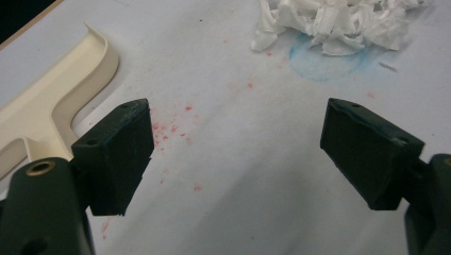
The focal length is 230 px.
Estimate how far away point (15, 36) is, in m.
0.39
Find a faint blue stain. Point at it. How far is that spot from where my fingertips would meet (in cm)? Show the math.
Where the fingertips would meet: at (235, 117), depth ≈ 10.8 cm
Faint blue stain: at (318, 67), depth ≈ 14.7 cm
Ahead = object depth - fingertip depth = 14.7 - 10.8 = 3.9 cm
Right of the fingertips ≈ 5.5 cm
Down from the fingertips ≈ -3.4 cm
Straight-line distance = sqrt(ahead^2 + right^2 + down^2) = sqrt(3.9^2 + 5.5^2 + (-3.4)^2) = 7.6 cm
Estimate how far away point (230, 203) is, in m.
0.12
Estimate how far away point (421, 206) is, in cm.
6.3
